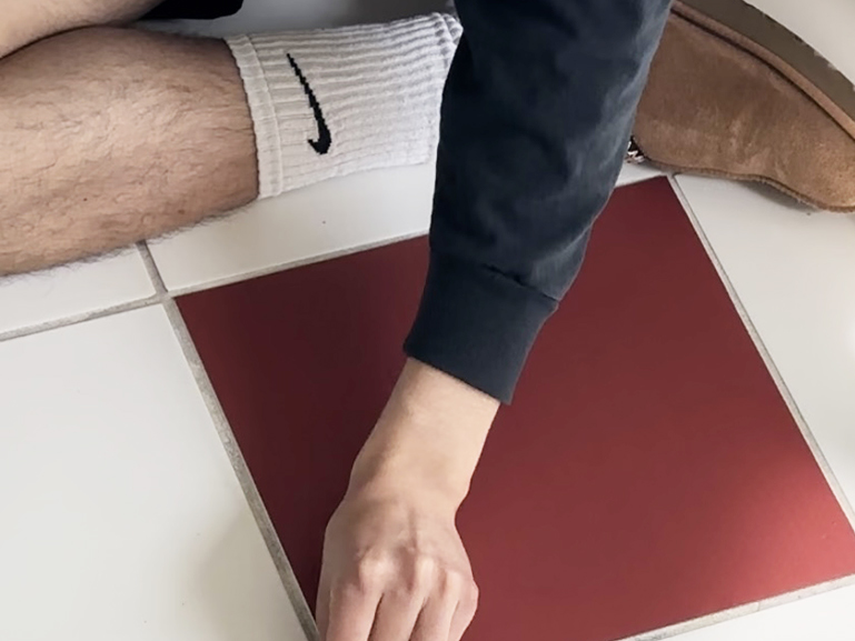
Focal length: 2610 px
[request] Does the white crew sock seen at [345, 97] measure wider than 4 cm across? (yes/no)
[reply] yes
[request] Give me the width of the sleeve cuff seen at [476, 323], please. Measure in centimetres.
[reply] around 7.2 cm
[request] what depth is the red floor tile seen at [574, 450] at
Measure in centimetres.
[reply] around 159.8 cm
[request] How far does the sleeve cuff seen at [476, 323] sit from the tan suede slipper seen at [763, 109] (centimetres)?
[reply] around 33.3 cm
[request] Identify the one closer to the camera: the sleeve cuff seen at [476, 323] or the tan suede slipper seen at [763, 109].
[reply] the sleeve cuff
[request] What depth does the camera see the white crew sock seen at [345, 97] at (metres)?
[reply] around 1.659 m
